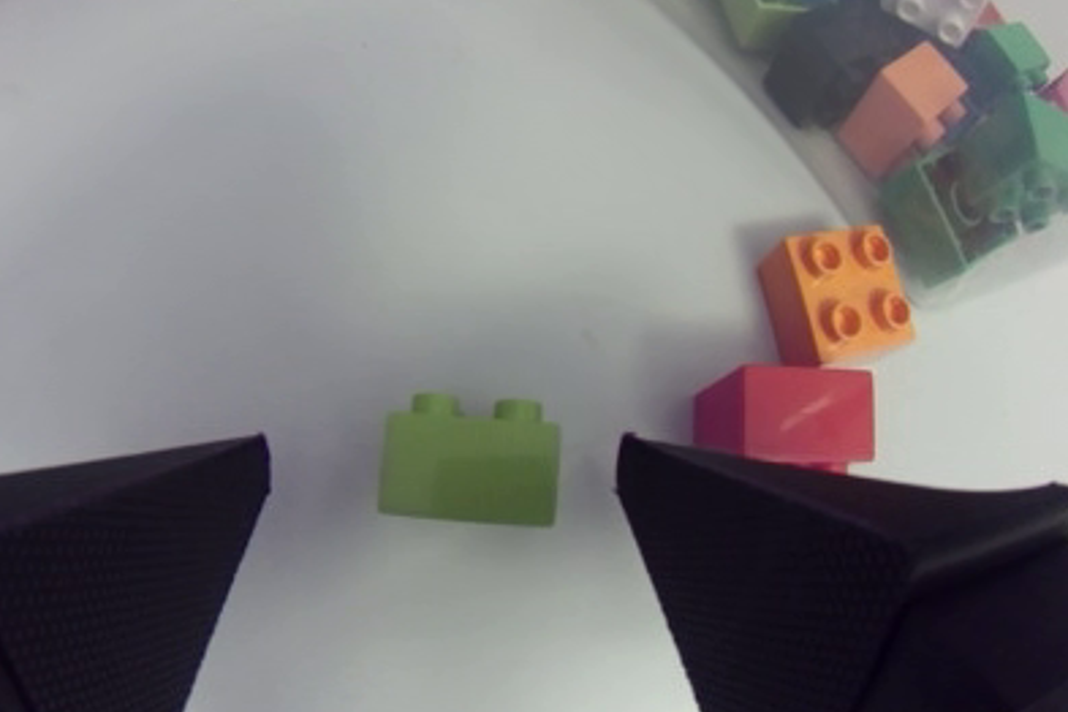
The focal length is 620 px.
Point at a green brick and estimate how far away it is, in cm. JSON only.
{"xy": [756, 1], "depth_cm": 13.3}
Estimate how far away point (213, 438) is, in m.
0.143
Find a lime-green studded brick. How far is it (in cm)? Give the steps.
Position in the image: (471, 468)
Opposite edges: (385, 453), (558, 465)
Span in the image = sqrt((558 - 385)**2 + (465 - 453)**2) = 173 px
Actual span ~ 3.1 cm
Depth = focal length * actual span / span in the image = 620 * 3.1 / 173 = 11.1 cm
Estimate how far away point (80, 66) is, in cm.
19.3
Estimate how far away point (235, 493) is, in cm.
9.0
